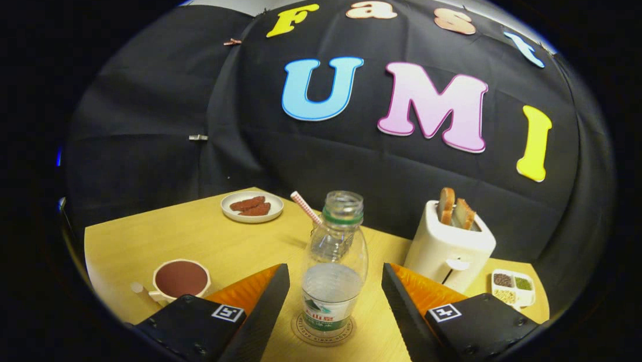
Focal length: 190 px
1. Camera-to-white toaster at column 451, row 252 range? [cm]
About 19.7 cm.
2. Which is nearer in depth, the table at column 194, row 236 or the spot at column 378, row 281?
The spot at column 378, row 281.
3. the depth at the spot at column 398, row 184? [cm]
About 53.9 cm.
